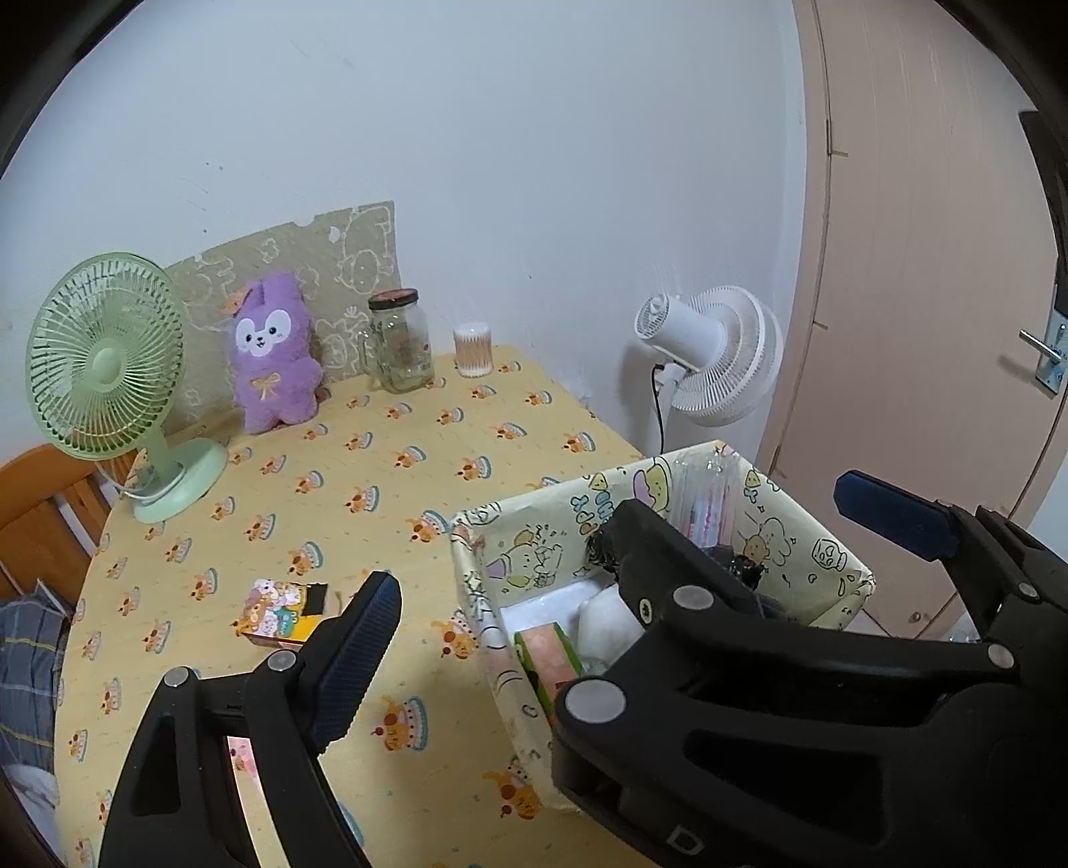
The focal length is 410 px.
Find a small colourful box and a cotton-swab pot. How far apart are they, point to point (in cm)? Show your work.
Small colourful box: at (281, 611), depth ≈ 24.2 cm
Cotton-swab pot: at (474, 351), depth ≈ 58.4 cm
Gap across the image ≈ 28.9 cm
Depth gap = 58.4 - 24.2 = 34.2 cm
Straight-line distance = √(gap across the image² + depth gap²) = √(28.9² + 34.2²) = 44.8 cm
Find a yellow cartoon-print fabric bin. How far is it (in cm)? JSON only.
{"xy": [528, 535], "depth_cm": 23.9}
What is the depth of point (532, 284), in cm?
68.8
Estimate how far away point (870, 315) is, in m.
0.745
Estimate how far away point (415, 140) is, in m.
0.460
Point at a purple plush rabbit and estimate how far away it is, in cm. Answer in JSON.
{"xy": [271, 351], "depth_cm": 45.8}
